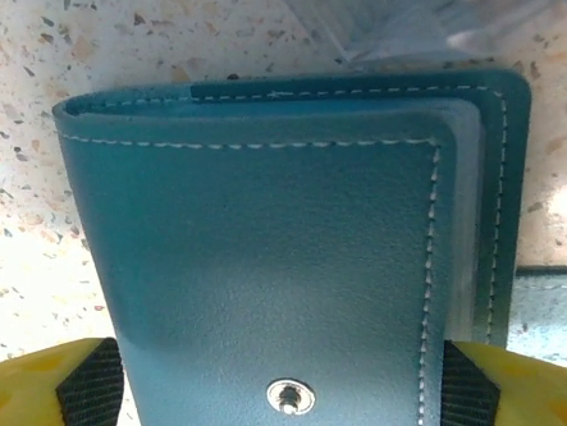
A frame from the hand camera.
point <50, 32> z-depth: 94 mm
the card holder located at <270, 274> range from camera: 82 mm
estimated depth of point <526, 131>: 83 mm
